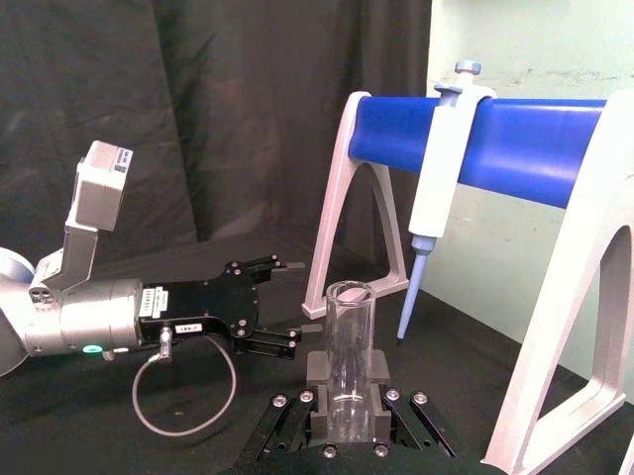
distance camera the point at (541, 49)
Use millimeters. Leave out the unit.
624
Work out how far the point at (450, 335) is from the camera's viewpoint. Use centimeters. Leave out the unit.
46.6
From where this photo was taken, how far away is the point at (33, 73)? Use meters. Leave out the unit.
0.561
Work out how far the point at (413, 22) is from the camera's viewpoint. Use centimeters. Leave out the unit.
71.4
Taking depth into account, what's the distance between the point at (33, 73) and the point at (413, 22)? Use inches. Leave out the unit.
24.8
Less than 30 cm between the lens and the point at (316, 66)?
nope
